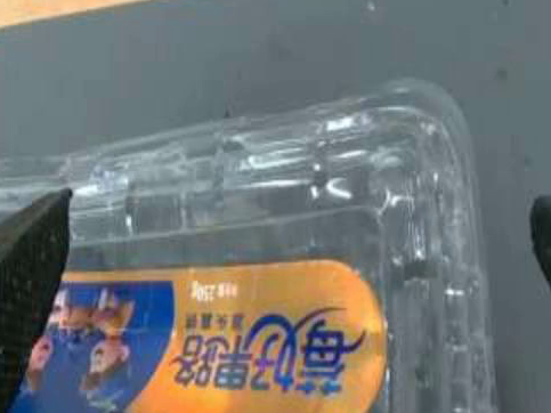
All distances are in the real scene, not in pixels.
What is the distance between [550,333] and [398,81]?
3.52 inches

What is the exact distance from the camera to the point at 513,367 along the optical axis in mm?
157

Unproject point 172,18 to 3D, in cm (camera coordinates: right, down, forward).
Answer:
(-5.1, -7.0, 27.3)

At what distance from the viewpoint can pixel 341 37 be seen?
0.235m

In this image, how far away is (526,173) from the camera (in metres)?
0.183

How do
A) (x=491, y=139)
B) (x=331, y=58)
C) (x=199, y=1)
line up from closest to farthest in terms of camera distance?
(x=491, y=139) < (x=331, y=58) < (x=199, y=1)

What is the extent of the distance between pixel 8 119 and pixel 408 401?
0.218 m

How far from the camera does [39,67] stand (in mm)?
285

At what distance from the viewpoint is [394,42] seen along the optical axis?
0.741 feet

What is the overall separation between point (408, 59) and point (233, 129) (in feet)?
0.240

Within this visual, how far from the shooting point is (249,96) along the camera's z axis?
233 mm

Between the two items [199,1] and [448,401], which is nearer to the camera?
[448,401]

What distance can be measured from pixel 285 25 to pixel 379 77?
5.1 centimetres

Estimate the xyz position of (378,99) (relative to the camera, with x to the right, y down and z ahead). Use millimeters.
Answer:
(39, -31, 214)

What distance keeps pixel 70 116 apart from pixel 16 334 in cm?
17.7

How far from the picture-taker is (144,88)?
0.254 meters

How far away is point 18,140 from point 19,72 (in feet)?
0.137

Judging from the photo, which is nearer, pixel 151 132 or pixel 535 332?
pixel 535 332

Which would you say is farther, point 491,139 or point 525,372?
point 491,139

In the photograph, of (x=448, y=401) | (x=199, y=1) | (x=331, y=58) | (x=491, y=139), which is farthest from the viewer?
(x=199, y=1)

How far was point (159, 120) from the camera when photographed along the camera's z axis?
0.240 m

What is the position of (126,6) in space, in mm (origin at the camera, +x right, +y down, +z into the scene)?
(-80, -80, 289)

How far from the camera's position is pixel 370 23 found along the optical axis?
9.23 inches
